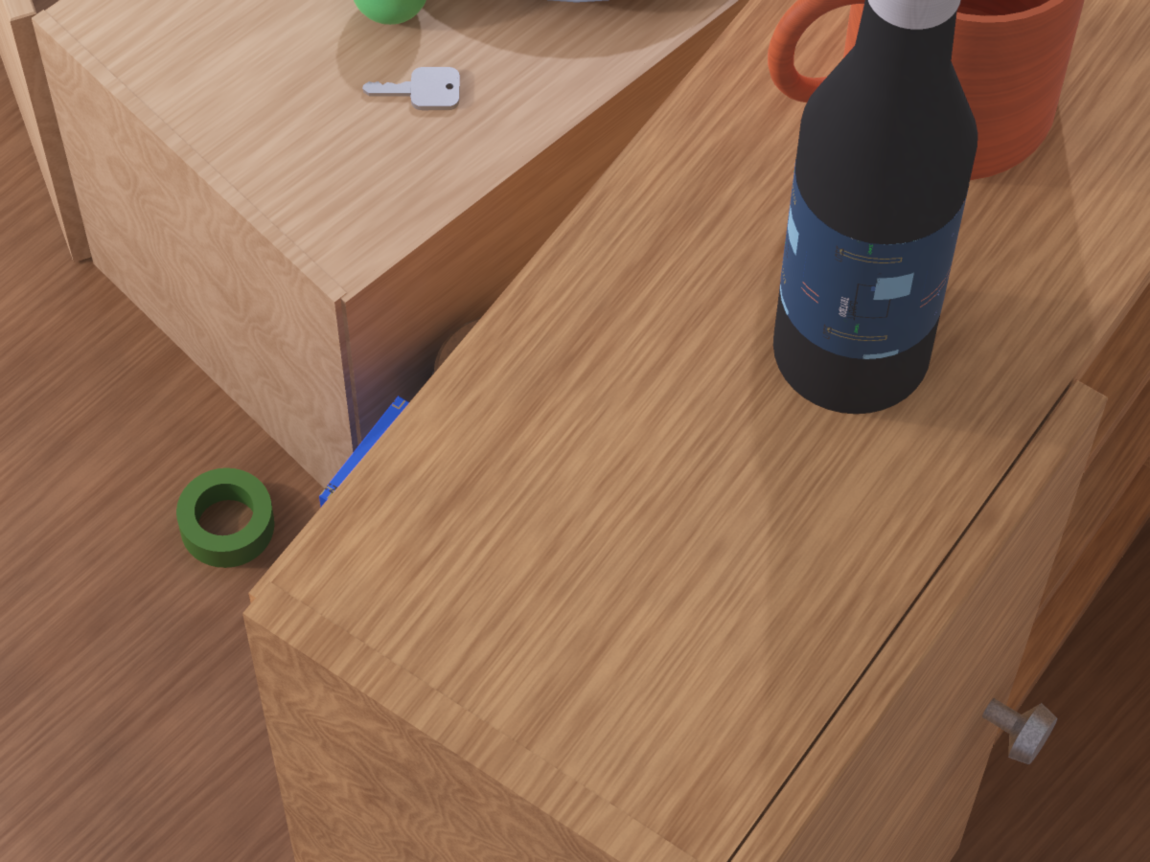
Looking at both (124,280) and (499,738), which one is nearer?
(499,738)

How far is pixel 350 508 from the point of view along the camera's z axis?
105.7 cm

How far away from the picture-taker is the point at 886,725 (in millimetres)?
1037

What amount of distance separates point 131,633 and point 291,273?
0.254 metres

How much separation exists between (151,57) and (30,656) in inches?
12.94

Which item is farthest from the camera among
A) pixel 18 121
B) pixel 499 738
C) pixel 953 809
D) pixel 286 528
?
pixel 18 121

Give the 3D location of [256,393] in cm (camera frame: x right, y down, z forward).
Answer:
(-17.4, -2.1, 157.1)

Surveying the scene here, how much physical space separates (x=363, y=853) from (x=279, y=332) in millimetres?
379

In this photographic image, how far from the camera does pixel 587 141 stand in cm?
145.2

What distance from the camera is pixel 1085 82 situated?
115.5 cm

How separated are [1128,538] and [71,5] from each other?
2.053ft

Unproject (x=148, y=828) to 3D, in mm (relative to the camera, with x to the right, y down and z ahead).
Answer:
(-220, 205, 1487)

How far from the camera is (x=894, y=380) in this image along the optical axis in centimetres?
106.2

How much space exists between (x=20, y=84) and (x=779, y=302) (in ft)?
2.161

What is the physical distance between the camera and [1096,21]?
3.838 feet

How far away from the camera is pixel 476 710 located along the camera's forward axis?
1017 mm

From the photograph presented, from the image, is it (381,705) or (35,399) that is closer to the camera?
(381,705)

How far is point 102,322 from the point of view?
163.9 centimetres

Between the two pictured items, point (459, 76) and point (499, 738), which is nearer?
point (499, 738)

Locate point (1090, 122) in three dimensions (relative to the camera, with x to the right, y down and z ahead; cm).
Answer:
(20.5, -12.3, 114.5)

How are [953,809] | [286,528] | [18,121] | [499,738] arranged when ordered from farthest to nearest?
[18,121] → [286,528] → [953,809] → [499,738]

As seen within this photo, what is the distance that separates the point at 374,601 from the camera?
103.8cm

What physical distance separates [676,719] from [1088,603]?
1.907 feet
